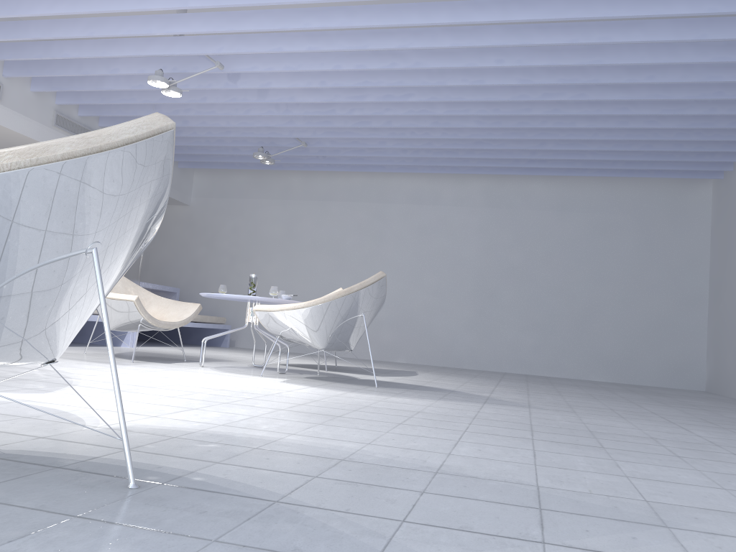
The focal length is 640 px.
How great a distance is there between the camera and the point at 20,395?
239 centimetres

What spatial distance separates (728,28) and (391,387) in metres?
3.23

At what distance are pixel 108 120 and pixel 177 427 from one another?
20.5 ft

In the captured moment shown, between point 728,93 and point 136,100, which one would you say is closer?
point 728,93

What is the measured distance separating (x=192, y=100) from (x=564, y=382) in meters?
4.85

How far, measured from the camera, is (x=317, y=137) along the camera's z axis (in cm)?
707

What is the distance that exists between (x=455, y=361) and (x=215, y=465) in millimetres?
6952

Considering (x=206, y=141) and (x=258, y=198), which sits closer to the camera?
(x=206, y=141)

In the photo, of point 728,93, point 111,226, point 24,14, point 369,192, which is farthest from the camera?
point 369,192

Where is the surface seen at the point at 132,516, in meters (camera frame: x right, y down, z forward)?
(-0.40, 0.40, 1.07)

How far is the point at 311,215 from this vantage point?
8.95 metres

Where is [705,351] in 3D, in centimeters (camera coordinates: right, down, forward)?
(401, 90, 758)

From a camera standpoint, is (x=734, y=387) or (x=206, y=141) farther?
(x=206, y=141)

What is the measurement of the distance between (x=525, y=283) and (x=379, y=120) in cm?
302

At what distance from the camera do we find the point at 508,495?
4.75ft

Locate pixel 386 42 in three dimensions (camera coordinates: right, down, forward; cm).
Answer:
(14, -174, 473)

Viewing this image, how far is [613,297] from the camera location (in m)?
7.89

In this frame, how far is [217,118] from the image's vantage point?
6.98m

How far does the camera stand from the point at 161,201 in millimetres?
1457

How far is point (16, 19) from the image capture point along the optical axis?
240 inches

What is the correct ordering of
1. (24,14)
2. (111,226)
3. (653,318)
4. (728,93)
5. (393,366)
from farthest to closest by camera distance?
(653,318), (393,366), (728,93), (24,14), (111,226)

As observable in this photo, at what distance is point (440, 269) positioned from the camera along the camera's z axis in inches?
332

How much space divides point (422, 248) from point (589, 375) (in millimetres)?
2651
